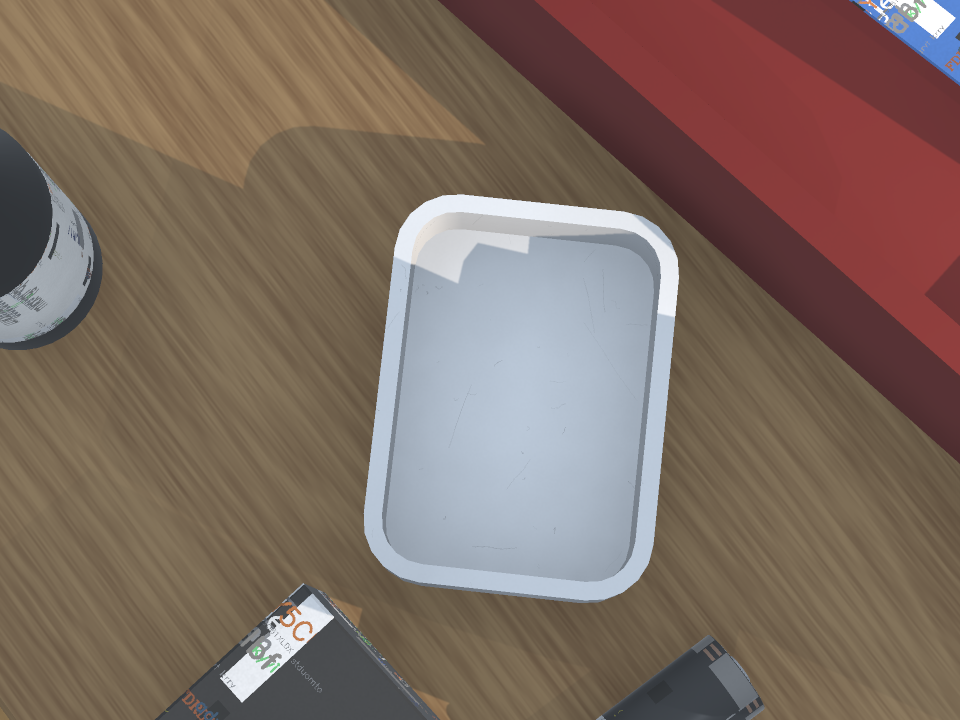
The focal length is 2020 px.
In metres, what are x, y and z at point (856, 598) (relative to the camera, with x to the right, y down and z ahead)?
(0.110, 0.070, 0.589)

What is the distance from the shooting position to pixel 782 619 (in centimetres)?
58.9

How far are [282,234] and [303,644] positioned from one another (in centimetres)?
14.4

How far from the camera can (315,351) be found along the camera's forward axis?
0.600m

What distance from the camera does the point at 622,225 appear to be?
1.899ft

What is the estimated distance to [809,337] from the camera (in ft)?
1.971

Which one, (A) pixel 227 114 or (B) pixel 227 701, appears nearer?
(B) pixel 227 701

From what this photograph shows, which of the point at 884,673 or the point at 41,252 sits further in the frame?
the point at 884,673

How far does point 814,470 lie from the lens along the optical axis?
0.595m

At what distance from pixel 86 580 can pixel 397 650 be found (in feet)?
0.306

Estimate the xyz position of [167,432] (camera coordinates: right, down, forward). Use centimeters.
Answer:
(-9.2, 2.1, 59.7)

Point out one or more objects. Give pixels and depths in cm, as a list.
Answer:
- tray (522, 399): 59.5 cm

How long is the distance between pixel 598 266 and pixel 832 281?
0.084 meters

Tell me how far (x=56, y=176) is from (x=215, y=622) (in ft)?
0.468

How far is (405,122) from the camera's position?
611 millimetres

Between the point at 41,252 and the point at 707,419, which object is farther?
the point at 707,419

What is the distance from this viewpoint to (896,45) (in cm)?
61.1

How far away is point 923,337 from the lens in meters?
0.525
